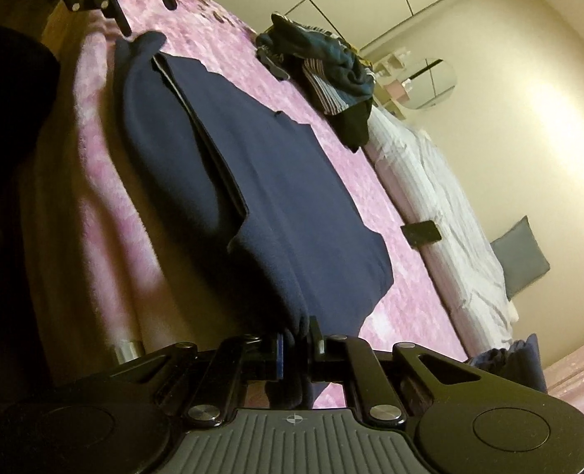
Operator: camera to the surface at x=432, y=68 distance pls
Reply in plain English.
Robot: Around 180.2cm.
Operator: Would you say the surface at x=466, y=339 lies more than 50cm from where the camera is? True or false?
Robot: true
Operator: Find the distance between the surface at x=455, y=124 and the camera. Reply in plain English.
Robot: It's 176.0cm away.
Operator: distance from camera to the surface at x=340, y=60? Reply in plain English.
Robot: Close to 66.3cm.
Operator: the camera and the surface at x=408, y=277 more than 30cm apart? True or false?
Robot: true
